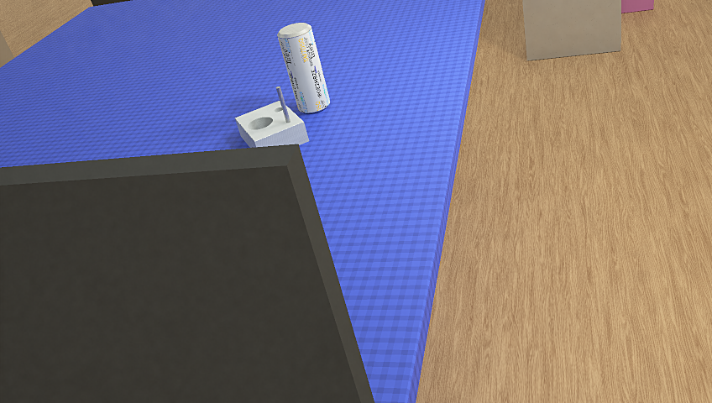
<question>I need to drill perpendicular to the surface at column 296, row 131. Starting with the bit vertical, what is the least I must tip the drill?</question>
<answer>90°</answer>
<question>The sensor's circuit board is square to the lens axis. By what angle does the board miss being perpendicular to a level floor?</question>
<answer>33°</answer>
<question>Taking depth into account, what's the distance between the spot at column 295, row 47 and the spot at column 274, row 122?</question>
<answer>4.6 inches</answer>
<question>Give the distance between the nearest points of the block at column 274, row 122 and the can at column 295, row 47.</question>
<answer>0.9 inches</answer>
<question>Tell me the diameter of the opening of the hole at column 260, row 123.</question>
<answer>1.5 inches</answer>
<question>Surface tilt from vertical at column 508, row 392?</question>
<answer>90°</answer>
